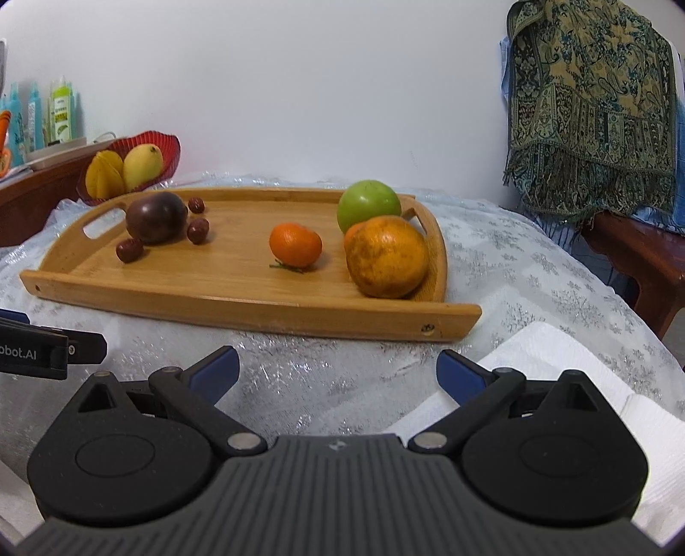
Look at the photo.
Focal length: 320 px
Q1. Edge to edge, how wide is the orange at [386, 255]? In centimetres, please. Return JSON.
A1. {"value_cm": 5.2}

Q2. Checking: how far is the orange at [386, 255] from the green apple at [367, 199]? In centimetres, please. Return JSON.
A2. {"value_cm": 9.5}

Q3. Give the depth of the green apple relative to the camera. In centimetres, please. Return JSON.
A3. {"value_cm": 26.5}

Q4. Please tell me the depth of the orange at [386, 255] as seen from the camera. In centimetres, please. Return JSON.
A4. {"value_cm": 18.5}

